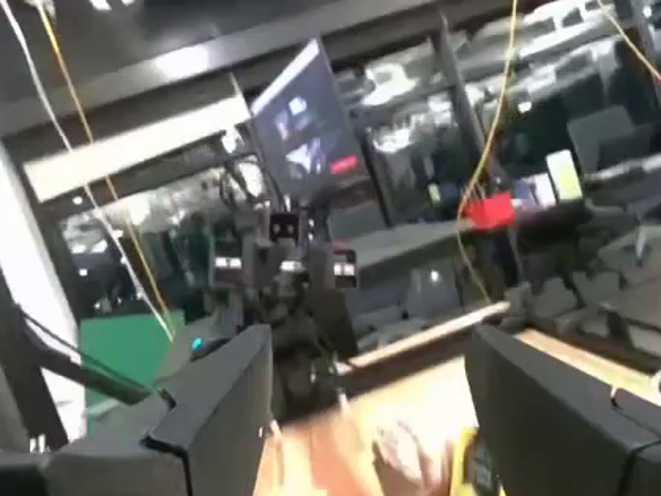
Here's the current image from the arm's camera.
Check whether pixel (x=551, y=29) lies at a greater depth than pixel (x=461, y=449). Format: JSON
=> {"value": true}
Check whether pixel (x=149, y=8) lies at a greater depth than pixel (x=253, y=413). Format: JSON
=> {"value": true}
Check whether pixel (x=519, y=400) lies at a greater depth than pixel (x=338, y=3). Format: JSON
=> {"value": false}
